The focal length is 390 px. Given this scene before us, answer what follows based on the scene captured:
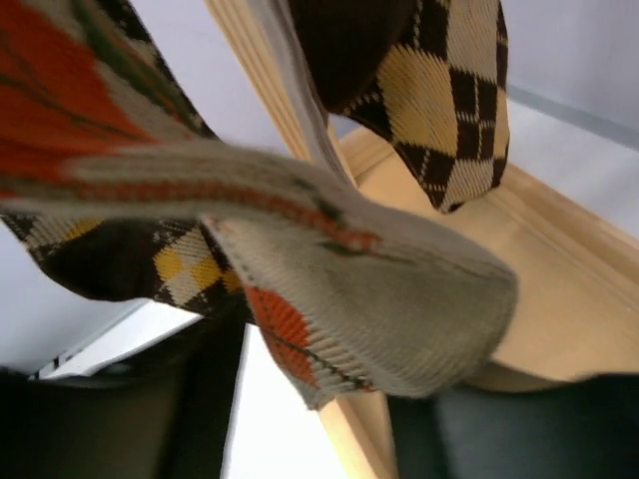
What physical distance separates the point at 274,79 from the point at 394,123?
0.661ft

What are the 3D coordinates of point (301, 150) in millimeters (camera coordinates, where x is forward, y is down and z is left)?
(372, -88, 17)

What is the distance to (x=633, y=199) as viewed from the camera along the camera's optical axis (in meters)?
0.32

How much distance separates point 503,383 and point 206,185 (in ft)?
0.19

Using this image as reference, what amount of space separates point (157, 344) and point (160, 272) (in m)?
0.08

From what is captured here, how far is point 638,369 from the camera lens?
248 millimetres

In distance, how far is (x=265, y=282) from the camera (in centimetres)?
7.7

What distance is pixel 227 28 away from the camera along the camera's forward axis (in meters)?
0.28

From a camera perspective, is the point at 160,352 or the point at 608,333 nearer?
the point at 160,352

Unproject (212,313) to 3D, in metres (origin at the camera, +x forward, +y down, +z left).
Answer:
(0.119, 0.022, 0.033)

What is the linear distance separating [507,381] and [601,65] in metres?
0.42

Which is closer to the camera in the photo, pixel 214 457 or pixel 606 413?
pixel 606 413

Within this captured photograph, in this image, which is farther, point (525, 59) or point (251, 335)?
point (525, 59)

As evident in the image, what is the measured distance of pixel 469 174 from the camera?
177 mm

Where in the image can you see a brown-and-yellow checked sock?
[439,90]

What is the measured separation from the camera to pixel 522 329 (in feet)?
0.95

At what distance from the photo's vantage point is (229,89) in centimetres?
44.5

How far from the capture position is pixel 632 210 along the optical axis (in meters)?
0.32
